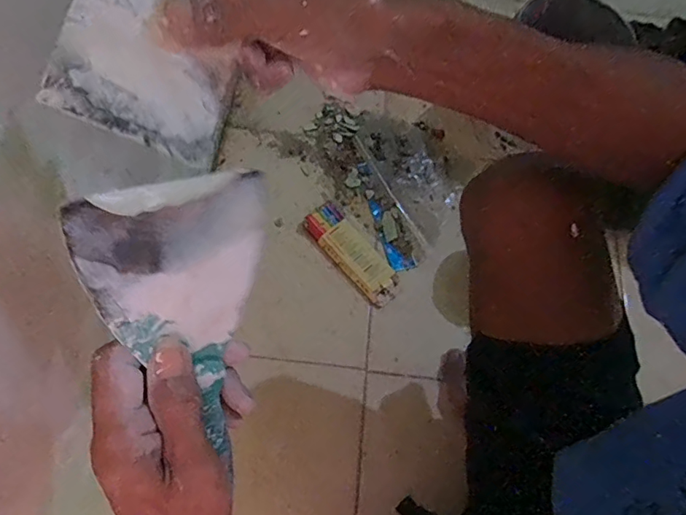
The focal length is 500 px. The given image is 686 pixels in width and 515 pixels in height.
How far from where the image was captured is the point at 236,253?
24.8 centimetres

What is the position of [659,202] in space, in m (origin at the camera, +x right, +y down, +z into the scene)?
(0.203, -0.033, 0.338)

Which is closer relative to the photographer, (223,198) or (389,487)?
(223,198)

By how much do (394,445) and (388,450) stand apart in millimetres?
10

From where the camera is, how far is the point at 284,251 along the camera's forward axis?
2.562 feet

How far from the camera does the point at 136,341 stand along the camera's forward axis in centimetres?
21.7

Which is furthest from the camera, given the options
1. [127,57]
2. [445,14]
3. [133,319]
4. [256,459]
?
[256,459]

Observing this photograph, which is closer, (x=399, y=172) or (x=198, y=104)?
(x=198, y=104)

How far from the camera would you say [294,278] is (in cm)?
76.3

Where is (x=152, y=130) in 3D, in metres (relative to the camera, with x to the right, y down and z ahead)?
(-0.093, -0.060, 0.243)

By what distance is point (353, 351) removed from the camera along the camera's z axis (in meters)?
0.729

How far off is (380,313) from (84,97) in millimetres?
577

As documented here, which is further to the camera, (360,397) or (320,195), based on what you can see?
(320,195)

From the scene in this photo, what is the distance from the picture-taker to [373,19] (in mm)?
256

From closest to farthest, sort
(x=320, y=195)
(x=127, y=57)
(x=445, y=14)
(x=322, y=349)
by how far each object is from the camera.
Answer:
(x=127, y=57) → (x=445, y=14) → (x=322, y=349) → (x=320, y=195)

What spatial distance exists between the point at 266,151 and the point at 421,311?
1.219ft

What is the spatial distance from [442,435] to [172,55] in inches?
23.61

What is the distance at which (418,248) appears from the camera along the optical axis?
79.1 centimetres

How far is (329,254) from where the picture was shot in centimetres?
77.2

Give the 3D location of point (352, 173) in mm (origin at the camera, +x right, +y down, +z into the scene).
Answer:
(13, -135, 848)

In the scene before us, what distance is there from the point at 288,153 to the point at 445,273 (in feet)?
1.080

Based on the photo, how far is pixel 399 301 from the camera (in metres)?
0.760

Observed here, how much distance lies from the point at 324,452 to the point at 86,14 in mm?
584
